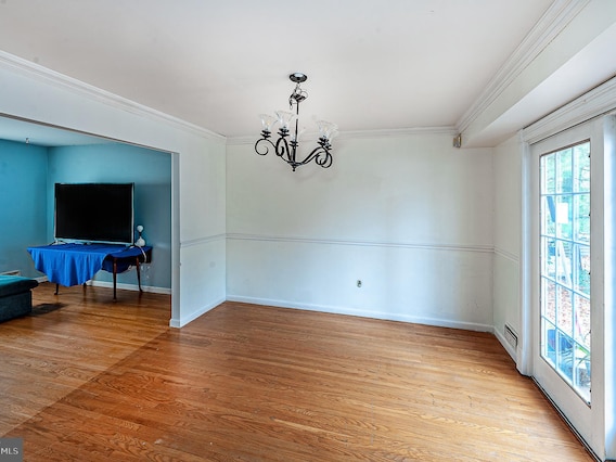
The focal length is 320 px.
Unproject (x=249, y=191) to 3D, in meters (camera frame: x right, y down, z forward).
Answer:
(-0.85, -0.57, 4.64)

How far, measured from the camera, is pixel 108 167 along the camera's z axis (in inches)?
209

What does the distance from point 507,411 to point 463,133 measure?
2703mm

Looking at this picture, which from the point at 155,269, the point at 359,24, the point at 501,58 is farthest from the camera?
the point at 155,269

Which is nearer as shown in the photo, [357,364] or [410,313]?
[357,364]

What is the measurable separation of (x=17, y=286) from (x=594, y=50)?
18.4 ft

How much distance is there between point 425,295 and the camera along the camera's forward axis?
4.07m

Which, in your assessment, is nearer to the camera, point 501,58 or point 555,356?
point 501,58

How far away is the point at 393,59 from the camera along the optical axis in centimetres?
209

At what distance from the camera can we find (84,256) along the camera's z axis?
430 centimetres

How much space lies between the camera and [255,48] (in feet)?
6.31

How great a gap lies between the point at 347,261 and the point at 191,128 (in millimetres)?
2586

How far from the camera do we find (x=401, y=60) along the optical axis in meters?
2.10

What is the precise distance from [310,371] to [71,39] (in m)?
2.92

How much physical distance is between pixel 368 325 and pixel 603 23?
3.37m

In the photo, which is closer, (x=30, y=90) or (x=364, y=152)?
(x=30, y=90)

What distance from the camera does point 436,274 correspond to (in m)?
4.02

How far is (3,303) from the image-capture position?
12.3 feet

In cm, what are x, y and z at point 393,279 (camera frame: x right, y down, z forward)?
(108, 62, 417)

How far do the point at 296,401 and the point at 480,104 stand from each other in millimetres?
2896

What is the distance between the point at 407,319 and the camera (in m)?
4.14

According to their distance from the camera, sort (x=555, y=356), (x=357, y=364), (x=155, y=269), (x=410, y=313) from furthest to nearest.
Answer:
(x=155, y=269) → (x=410, y=313) → (x=357, y=364) → (x=555, y=356)

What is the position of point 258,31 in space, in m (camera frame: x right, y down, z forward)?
(-0.27, -1.08, 1.74)
